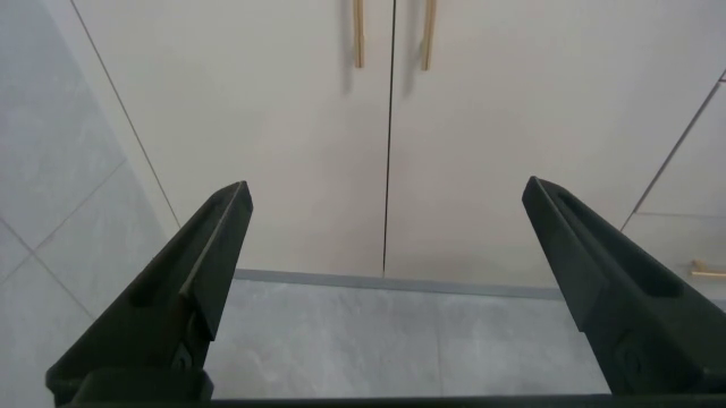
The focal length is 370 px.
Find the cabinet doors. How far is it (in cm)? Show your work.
Pixel: (509, 135)
Edges: (393, 143), (674, 143)
Size in pixels = 674 − 393 = 281 px
Real size ≈ 36.4 cm
Depth = focal length × real size / size in pixels = 370 × 36.4 / 281 = 47.9 cm
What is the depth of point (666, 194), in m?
0.529
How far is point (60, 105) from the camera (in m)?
0.457
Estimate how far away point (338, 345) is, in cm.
72.6
